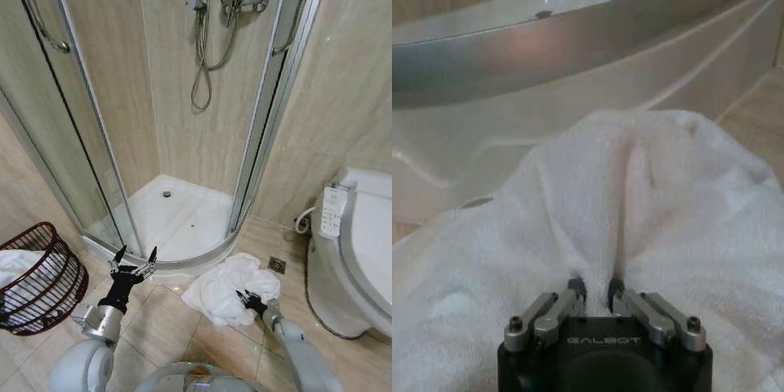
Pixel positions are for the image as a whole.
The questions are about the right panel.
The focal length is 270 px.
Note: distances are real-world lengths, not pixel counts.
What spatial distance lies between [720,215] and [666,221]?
0.05 meters

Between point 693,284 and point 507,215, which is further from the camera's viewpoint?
point 507,215

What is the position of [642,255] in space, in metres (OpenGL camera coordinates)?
(0.049, -0.040, -0.238)

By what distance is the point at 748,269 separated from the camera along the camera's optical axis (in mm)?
204

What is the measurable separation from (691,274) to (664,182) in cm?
6.4

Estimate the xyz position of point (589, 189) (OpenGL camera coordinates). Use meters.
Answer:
(0.002, 0.004, -0.230)

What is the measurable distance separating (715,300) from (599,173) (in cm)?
11.4

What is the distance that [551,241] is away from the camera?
0.24 metres

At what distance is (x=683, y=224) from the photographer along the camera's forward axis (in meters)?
0.24

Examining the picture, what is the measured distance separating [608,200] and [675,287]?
0.08m

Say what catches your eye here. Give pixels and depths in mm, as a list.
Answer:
- towel (644,212): 233 mm

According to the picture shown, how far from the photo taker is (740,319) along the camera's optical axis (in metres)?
0.18

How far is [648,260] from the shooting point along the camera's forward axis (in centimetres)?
23.5

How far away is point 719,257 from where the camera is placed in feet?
0.72

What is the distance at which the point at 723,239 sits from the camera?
227 mm

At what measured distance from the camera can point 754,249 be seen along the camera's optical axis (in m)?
0.21

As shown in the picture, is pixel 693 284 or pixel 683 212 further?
pixel 683 212
